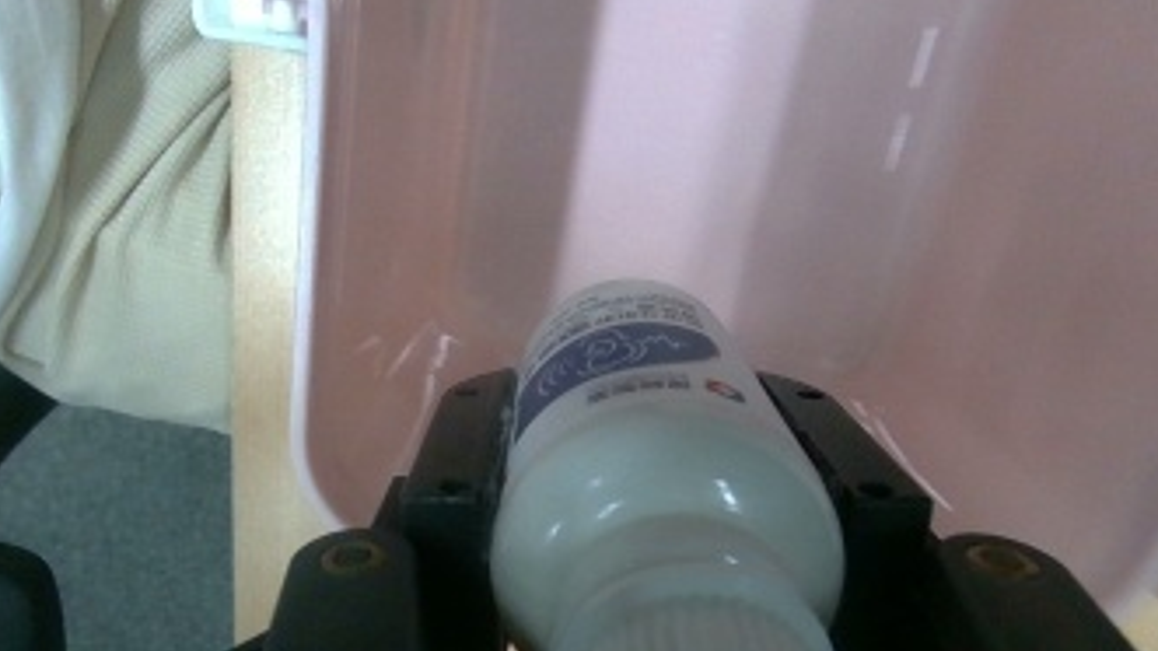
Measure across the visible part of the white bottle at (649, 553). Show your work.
Physical size ≈ 3.3 cm
Opposite edges: (495, 562), (837, 544)
Size in the image = sqrt((837 - 495)^2 + (562 - 544)^2) = 342 px
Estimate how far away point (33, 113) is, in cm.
24.5
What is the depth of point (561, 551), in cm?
6.9
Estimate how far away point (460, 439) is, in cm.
8.9
